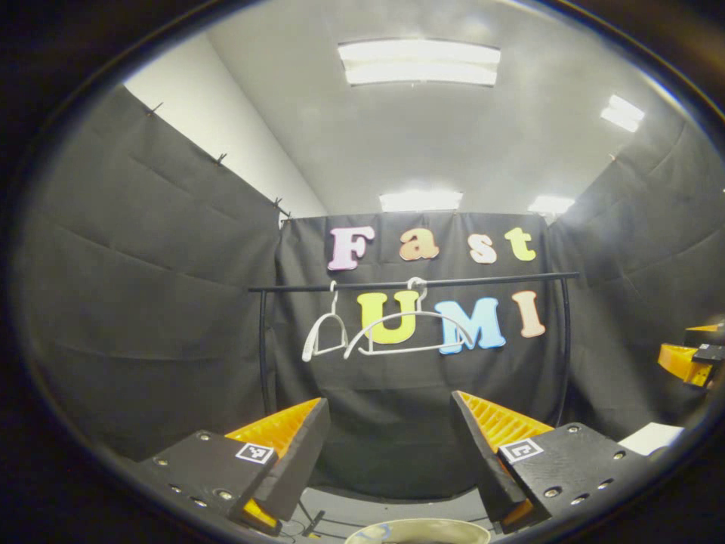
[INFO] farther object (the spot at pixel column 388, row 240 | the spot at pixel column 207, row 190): the spot at pixel column 388, row 240
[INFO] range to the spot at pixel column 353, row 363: 1085 millimetres
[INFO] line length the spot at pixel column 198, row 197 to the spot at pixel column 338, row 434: 1452 millimetres
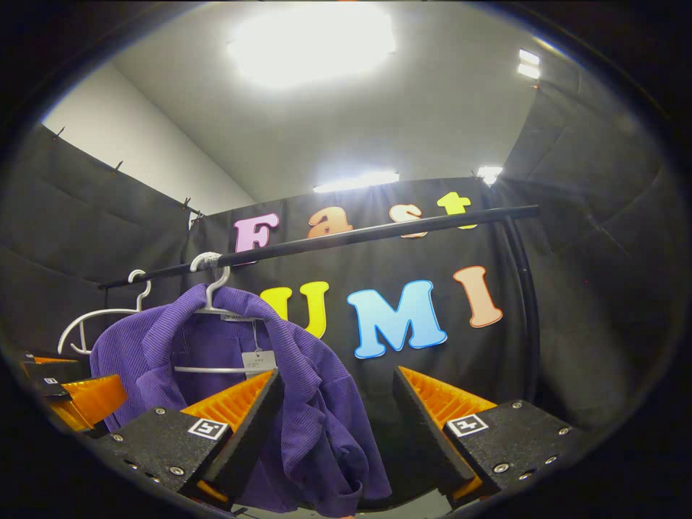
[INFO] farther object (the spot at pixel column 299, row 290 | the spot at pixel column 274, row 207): the spot at pixel column 274, row 207
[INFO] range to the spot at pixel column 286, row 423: 236 millimetres
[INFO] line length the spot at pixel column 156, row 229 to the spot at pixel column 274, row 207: 734 millimetres
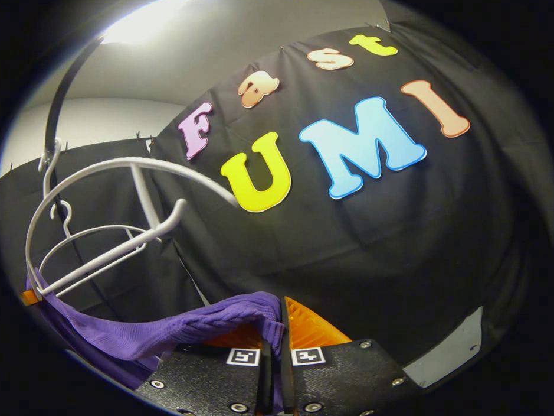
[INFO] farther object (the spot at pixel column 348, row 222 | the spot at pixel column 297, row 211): the spot at pixel column 297, row 211
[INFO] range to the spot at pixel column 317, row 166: 610 millimetres
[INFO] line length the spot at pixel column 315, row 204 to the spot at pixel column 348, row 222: 129 millimetres
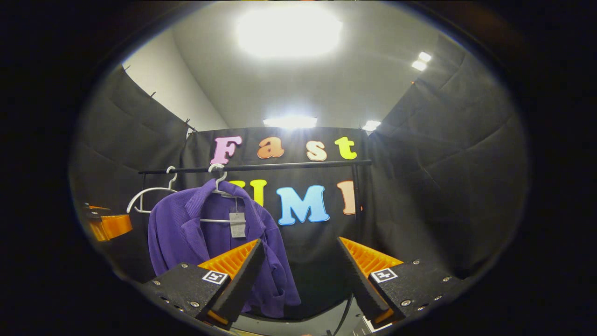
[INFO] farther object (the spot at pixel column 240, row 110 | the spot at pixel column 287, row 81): the spot at pixel column 240, row 110
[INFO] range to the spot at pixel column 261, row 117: 2861 millimetres
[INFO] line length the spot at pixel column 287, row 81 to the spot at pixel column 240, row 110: 1147 millimetres
